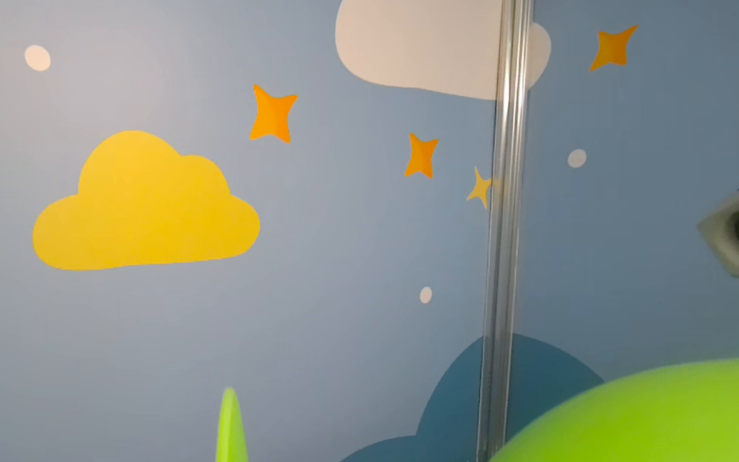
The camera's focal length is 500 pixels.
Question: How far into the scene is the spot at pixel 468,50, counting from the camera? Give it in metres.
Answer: Approximately 0.841m.

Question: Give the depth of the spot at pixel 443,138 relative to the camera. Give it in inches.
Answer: 32.3in from the camera.

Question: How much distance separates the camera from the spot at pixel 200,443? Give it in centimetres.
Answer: Somewhere near 55.3cm.

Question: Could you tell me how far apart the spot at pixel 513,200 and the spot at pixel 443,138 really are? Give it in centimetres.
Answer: The distance is about 16.4cm.

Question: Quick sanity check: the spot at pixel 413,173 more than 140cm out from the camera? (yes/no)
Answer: No.

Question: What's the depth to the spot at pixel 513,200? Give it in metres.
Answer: It's about 0.894m away.

